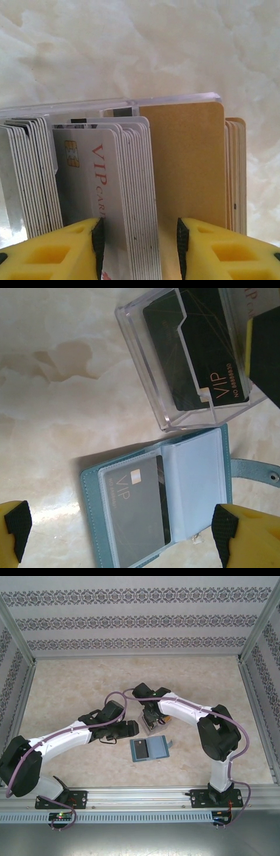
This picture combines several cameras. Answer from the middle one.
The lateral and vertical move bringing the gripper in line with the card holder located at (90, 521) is 2.3 cm to the left and 6.2 cm down.
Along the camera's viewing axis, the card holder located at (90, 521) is 16.7 cm out.
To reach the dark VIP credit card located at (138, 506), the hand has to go right.
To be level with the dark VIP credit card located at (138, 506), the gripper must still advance 7.1 cm.
